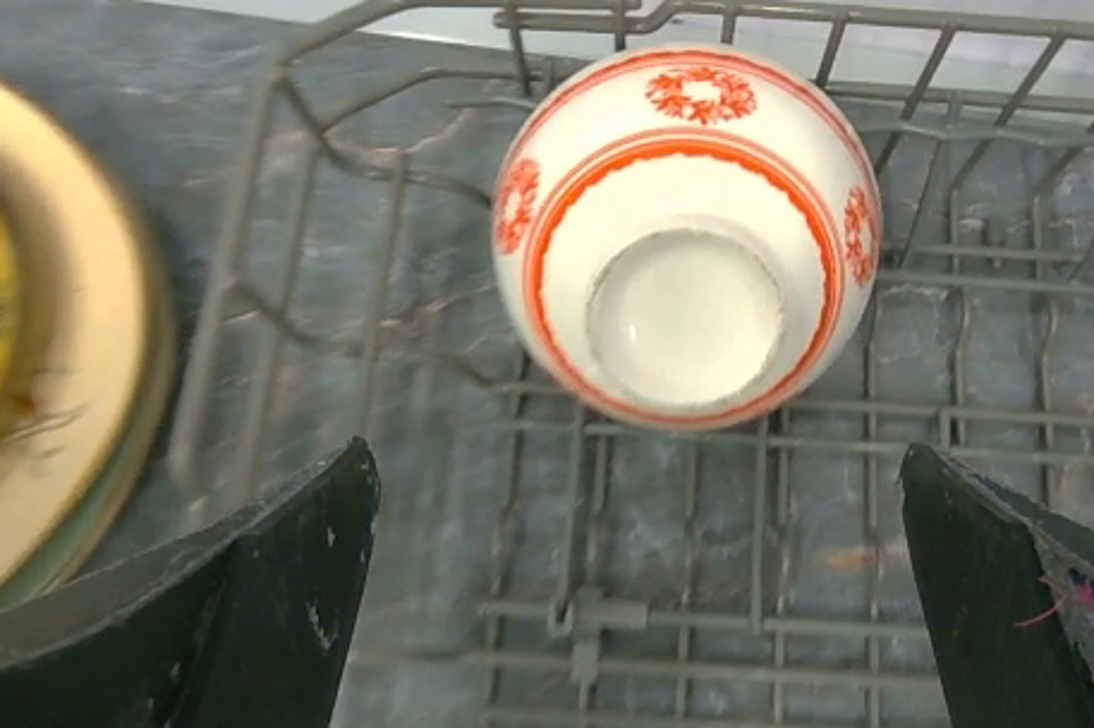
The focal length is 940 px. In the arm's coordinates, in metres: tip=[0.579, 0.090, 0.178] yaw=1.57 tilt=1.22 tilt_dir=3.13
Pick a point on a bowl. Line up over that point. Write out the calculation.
Bowl: pixel (688, 207)
Where the gripper would land: (635, 577)
Offset right in the image ≈ 0.013 m
Offset up in the image ≈ 0.075 m
Image right, in the arm's axes = (cos(yaw), sin(yaw)) = (cos(1.57), sin(1.57)) = (0.001, 1.000)
Image up, in the arm's axes = (-sin(yaw), cos(yaw)) = (-1.000, 0.001)
Move = offset right × image right + offset up × image up = 0.013 × (0.001, 1.000) + 0.075 × (-1.000, 0.001) = (-0.075, 0.013) m
Goal = tip + move = (0.579, 0.090) + (-0.075, 0.013) = (0.504, 0.103) m
Length of the move = √((-0.075)² + 0.013²) = 0.076 m
Lined up before moving (within 0.02 m)? 0.076 ≥ 0.02, so no
